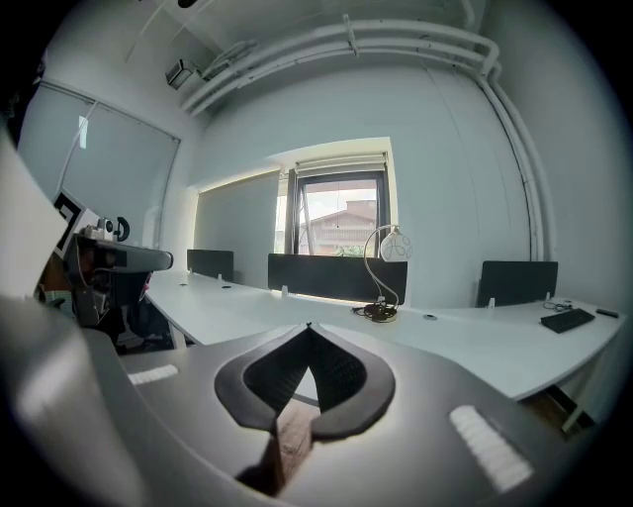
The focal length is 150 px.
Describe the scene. A wide fisheye view shows a pale-walled room with a long white desk running along the wall, dark divider panels and a window with a building outside. A lamp, a black keyboard and some cables rest on the desk, and white pipes run along the upper wall. A dark gripper with a pointed opening fills the foreground.
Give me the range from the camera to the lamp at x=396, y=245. approximately 21.0 inches
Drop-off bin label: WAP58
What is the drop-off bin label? The drop-off bin label is WAP58.
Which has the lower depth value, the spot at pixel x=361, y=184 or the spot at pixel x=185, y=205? the spot at pixel x=361, y=184
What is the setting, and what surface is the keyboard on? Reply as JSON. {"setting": "office-like room", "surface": "white desk"}
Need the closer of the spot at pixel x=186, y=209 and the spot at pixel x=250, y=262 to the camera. the spot at pixel x=250, y=262
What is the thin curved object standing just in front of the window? It is a desk lamp with a curved neck and a pale, round shade.
